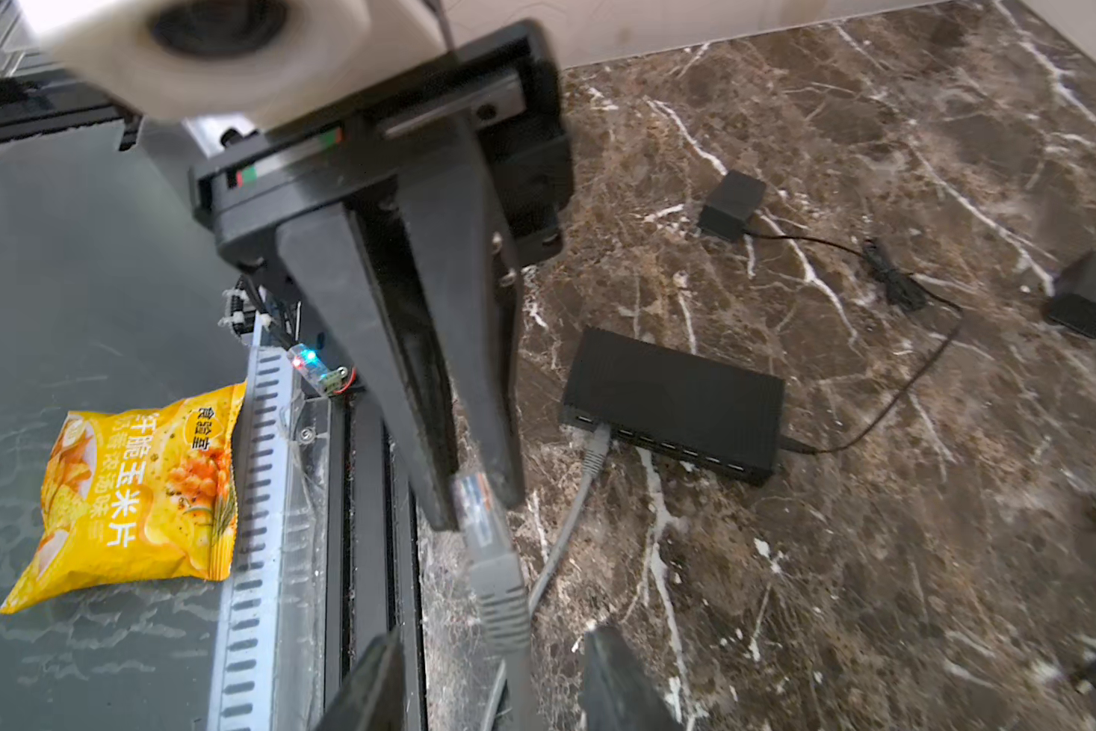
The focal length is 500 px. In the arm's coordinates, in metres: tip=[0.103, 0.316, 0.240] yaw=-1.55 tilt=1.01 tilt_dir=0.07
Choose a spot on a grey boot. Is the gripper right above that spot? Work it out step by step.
Grey boot: at (497, 592)
Going straight down, the gripper lands at: (501, 665)
Error right in the image ~ 0.000 m
Error up in the image ~ 0.014 m
Image right, in the arm's axes = (cos(yaw), sin(yaw)) = (cos(-1.55), sin(-1.55)) = (0.021, -1.000)
Image up, in the arm's axes = (-sin(yaw), cos(yaw)) = (1.000, 0.021)
Move = error right * image right + error up * image up = 0.000 * (0.021, -1.000) + 0.014 * (1.000, 0.021) = (0.014, 0.000) m
New position = tip + move = (0.103, 0.316) + (0.014, 0.000) = (0.117, 0.316) m
Length of the move = sqrt(0.014**2 + 0.000**2) = 0.014 m
Lined up (within 0.02 m)? 0.014 < 0.02, so yes
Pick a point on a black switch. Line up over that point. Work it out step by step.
Black switch: at (672, 401)
Going straight down, the gripper lands at: (501, 665)
Error right in the image ~ 0.108 m
Error up in the image ~ 0.152 m
Image right, in the arm's axes = (cos(yaw), sin(yaw)) = (cos(-1.55), sin(-1.55)) = (0.021, -1.000)
Image up, in the arm's axes = (-sin(yaw), cos(yaw)) = (1.000, 0.021)
Move = error right * image right + error up * image up = 0.108 * (0.021, -1.000) + 0.152 * (1.000, 0.021) = (0.154, -0.105) m
New position = tip + move = (0.103, 0.316) + (0.154, -0.105) = (0.257, 0.211) m
Length of the move = sqrt(0.154**2 + (-0.105)**2) = 0.186 m
Lined up before moving (within 0.02 m)? 0.186 >= 0.02, so no
